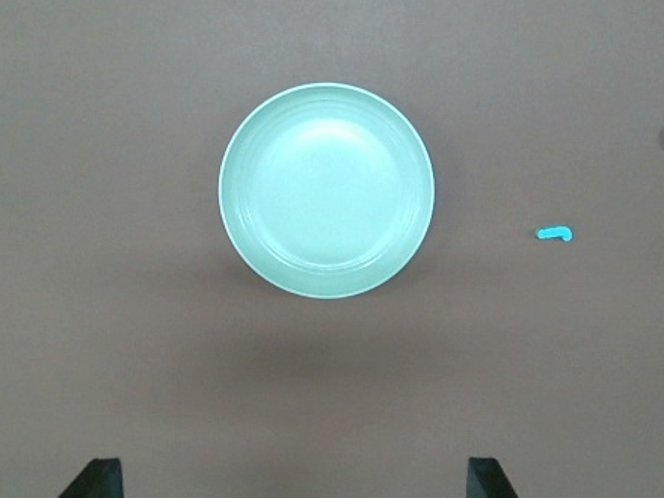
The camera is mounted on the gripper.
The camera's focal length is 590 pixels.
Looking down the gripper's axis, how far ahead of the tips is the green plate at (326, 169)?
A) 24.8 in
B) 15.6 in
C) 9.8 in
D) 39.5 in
B) 15.6 in
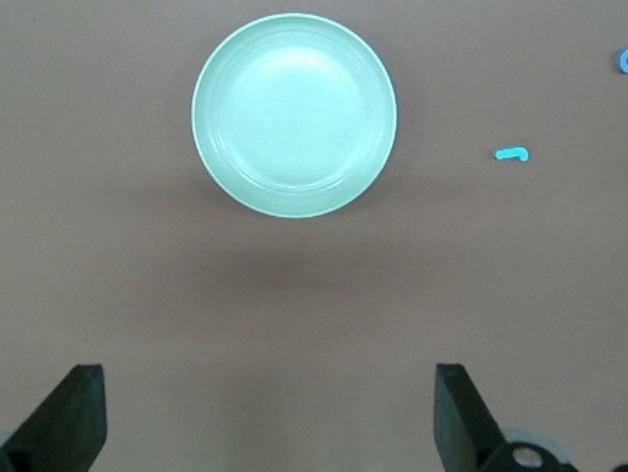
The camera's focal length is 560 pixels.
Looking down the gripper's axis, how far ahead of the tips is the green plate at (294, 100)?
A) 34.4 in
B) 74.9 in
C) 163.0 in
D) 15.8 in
D) 15.8 in
